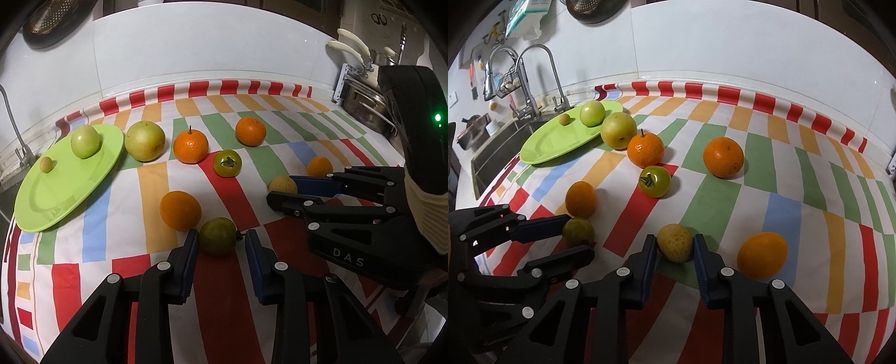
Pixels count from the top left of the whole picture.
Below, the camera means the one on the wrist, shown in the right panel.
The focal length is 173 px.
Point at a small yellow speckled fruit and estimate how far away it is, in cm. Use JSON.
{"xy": [674, 242], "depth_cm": 10.9}
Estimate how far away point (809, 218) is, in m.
0.132
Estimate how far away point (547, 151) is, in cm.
23.5
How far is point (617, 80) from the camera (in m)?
0.379
